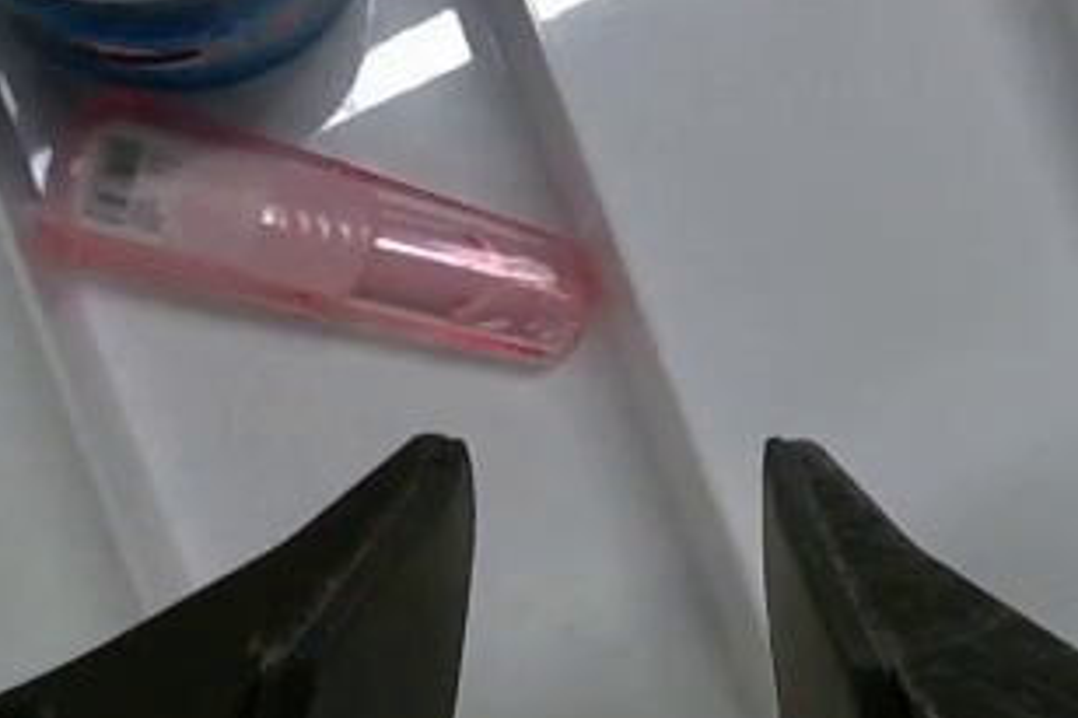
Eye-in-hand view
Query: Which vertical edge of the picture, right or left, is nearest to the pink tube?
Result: Left.
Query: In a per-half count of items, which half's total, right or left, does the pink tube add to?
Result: Left.
